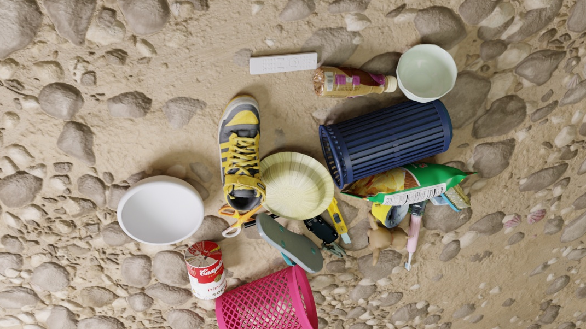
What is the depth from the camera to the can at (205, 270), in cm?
120.4
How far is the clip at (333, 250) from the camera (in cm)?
130.6
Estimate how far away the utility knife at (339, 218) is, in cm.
125.3
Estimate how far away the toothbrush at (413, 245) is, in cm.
135.9
